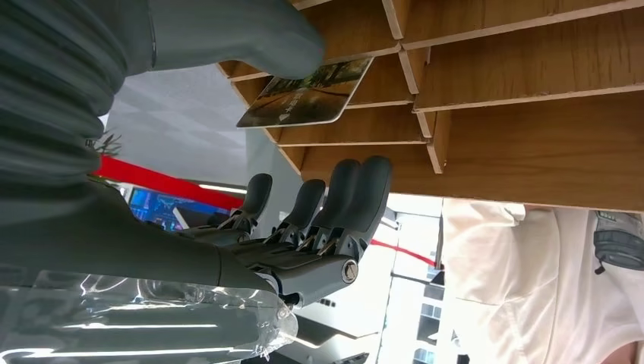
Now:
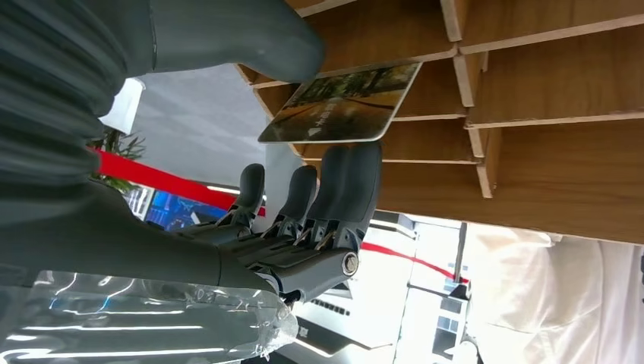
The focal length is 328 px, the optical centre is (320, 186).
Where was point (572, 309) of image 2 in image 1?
[533, 281]
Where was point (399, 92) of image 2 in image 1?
[354, 82]
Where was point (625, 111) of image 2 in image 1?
[529, 96]
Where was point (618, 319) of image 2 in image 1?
[572, 288]
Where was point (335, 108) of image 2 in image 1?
[302, 97]
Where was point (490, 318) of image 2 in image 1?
[460, 294]
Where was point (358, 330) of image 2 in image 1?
[344, 320]
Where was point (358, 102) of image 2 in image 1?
[320, 91]
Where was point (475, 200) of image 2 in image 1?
[429, 176]
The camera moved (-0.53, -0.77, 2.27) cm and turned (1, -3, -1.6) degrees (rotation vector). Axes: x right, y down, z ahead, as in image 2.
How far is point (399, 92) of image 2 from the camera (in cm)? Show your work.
Match in image 1: (354, 82)
Lens distortion: small
Without the rotation = (354, 82) rotated by (-1, 3, 1.6) degrees = (374, 89)
Disparity in x = 374 − 399 = -25 px
Pixels from centre = 374 − 320 = 54 px
Depth = (focal length × move right − pixels from centre × move ahead) / disparity = (328 × (-0.53) − 54 × 2.27) / (-25) = (-173.84 − 122.58) / (-25) = -296.42 / (-25) = 11.9 cm
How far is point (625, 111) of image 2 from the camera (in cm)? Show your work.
Match in image 1: (529, 96)
Lens distortion: small
Without the rotation = (529, 96) rotated by (-1, 3, 1.6) degrees = (555, 105)
Disparity in x = 555 − 625 = -70 px
Pixels from centre = 555 − 320 = 235 px
Depth = (focal length × move right − pixels from centre × move ahead) / disparity = (328 × (-0.53) − 235 × 2.27) / (-70) = (-173.84 − 533.45) / (-70) = -707.29 / (-70) = 10.1 cm
